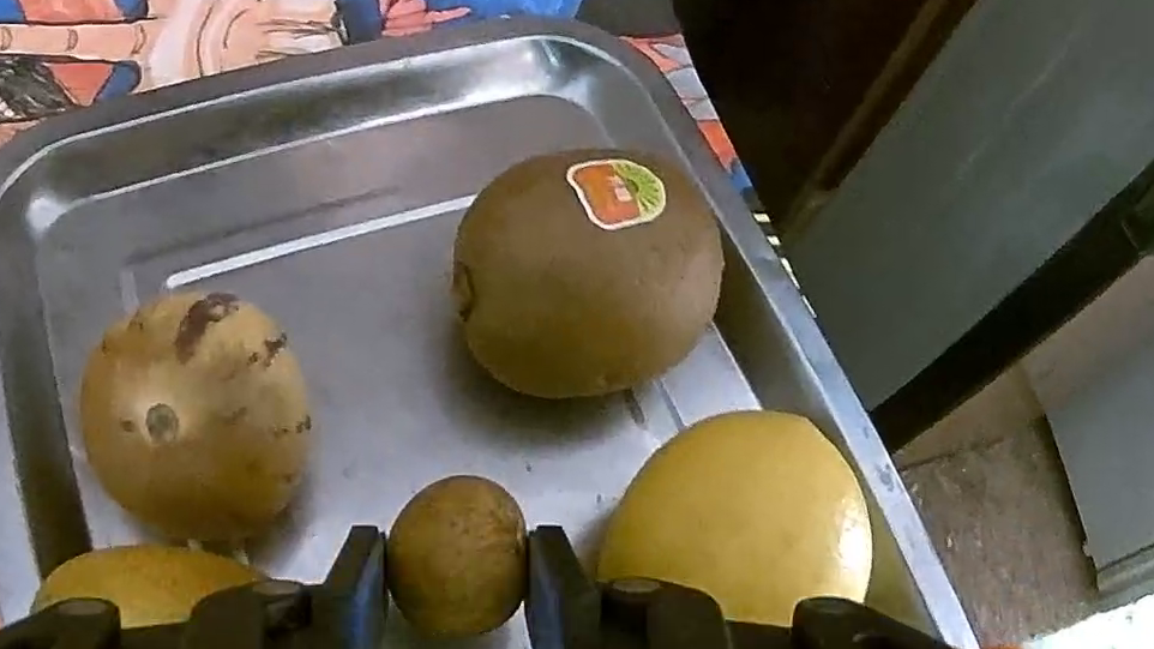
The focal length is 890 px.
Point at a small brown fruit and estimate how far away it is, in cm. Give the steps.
Location: (457, 556)
Endpoints: (455, 476), (455, 641)
Size in pixels = 641 − 476 = 165 px
True size ≈ 3.0 cm
Depth = focal length × true size / size in pixels = 890 × 3.0 / 165 = 16.2 cm
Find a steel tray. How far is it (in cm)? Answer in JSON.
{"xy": [257, 175], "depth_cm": 23.2}
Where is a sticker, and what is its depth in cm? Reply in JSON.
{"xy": [618, 194], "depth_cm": 18.3}
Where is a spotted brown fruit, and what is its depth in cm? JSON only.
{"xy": [197, 418], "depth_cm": 16.1}
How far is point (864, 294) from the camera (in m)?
0.857
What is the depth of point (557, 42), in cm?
25.4
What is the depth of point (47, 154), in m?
0.215
